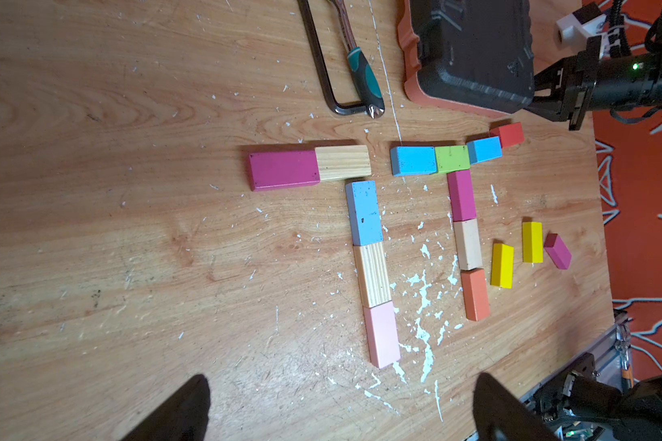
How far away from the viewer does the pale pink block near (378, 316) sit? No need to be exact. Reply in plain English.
In this image, the depth of the pale pink block near (378, 316) is roughly 28 centimeters.

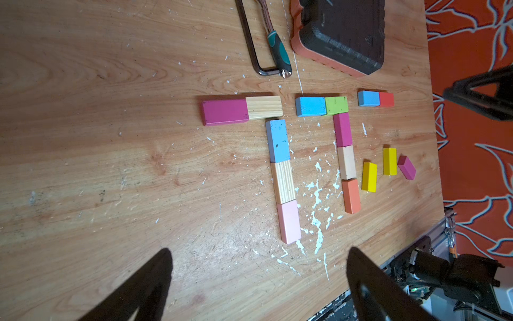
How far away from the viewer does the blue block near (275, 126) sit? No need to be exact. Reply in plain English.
In this image, the depth of the blue block near (275, 126) is roughly 27 centimeters.

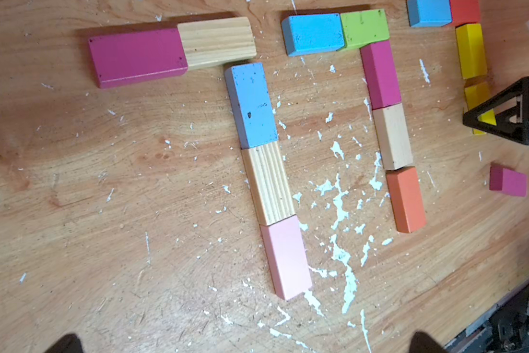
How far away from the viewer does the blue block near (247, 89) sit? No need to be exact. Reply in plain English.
In this image, the depth of the blue block near (247, 89) is roughly 25 centimeters.

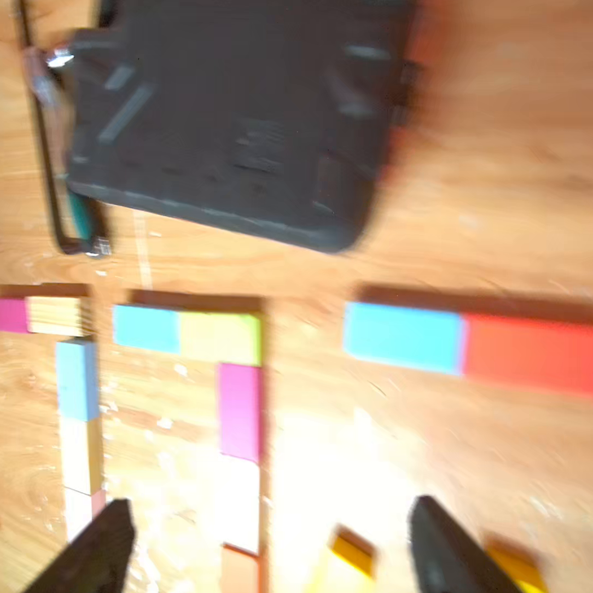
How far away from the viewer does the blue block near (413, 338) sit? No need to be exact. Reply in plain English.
In this image, the depth of the blue block near (413, 338) is roughly 20 centimeters.

